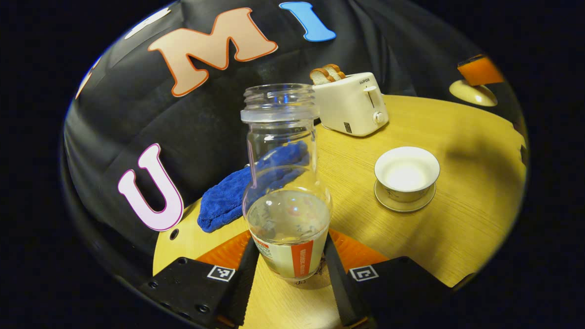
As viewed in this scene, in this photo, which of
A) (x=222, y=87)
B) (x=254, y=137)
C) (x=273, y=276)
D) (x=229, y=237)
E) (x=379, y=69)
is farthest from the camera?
(x=379, y=69)

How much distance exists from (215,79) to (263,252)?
0.470 meters

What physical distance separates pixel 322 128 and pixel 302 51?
323 millimetres

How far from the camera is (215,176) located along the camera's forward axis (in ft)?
1.539

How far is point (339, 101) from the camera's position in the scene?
31.2 cm

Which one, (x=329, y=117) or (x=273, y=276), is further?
(x=329, y=117)

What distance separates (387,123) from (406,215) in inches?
12.06

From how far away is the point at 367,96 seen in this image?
280 millimetres

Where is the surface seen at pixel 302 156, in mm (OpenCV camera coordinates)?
(5, -4, 81)

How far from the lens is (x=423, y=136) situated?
0.808 feet

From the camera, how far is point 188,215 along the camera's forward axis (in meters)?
0.383

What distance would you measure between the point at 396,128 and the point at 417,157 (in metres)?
0.205

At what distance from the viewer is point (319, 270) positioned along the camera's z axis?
0.455ft

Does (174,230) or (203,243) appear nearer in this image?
(203,243)

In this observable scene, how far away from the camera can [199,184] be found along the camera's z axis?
0.454 metres

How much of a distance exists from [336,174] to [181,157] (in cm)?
43.5

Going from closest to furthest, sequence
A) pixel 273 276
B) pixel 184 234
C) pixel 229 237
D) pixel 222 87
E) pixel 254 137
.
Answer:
pixel 254 137
pixel 273 276
pixel 229 237
pixel 184 234
pixel 222 87

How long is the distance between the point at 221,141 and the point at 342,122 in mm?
347

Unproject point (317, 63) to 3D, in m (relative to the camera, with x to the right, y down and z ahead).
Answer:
(0.088, -0.396, 0.434)

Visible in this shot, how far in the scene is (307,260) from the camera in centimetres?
9.9

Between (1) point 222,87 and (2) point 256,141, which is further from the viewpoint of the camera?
(1) point 222,87

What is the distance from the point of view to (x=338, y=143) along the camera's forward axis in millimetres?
379

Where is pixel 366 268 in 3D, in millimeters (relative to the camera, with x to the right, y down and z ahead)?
(42, 67, 63)
